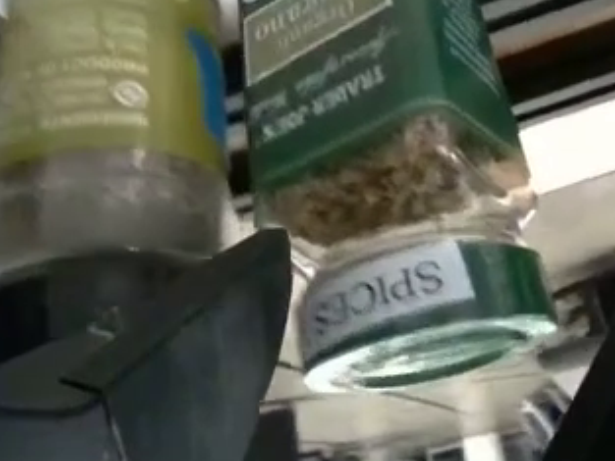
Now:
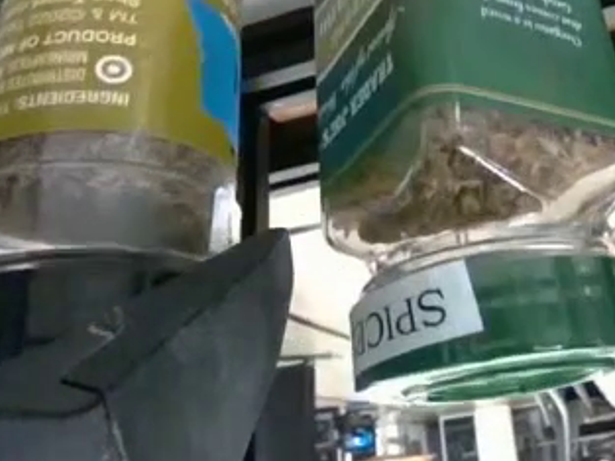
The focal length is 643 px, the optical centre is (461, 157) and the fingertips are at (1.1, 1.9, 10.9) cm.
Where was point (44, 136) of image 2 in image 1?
[72, 152]
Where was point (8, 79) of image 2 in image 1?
[28, 102]
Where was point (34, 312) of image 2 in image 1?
[52, 317]
